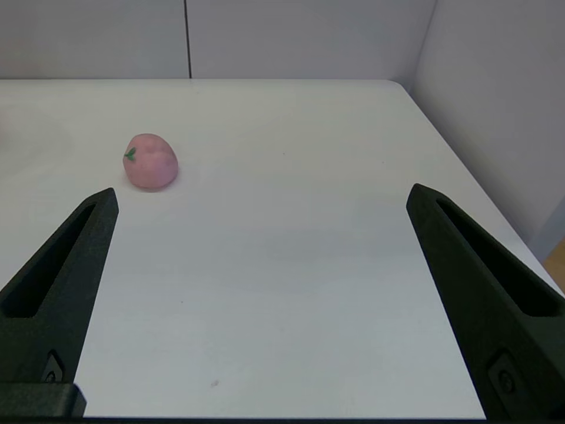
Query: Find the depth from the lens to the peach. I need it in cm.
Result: 40.6 cm
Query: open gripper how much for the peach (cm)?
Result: 5.8 cm
